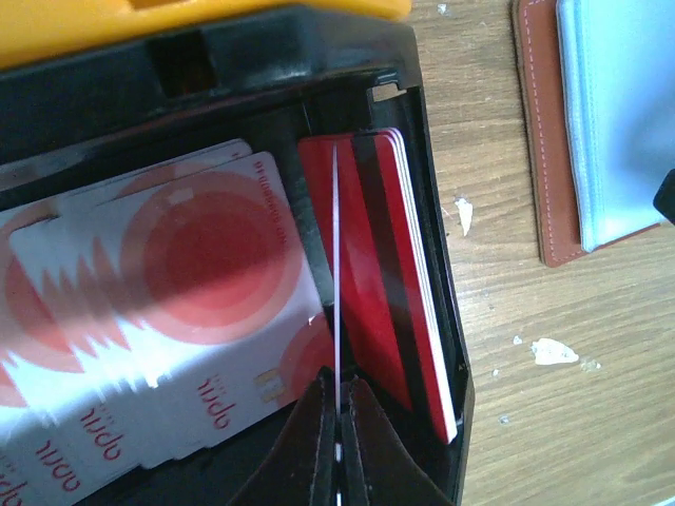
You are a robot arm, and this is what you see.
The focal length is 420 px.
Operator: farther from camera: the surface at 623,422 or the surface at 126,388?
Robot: The surface at 623,422.
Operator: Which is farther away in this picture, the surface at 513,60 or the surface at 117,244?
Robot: The surface at 513,60.
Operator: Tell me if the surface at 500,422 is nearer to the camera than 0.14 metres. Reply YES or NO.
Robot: NO.
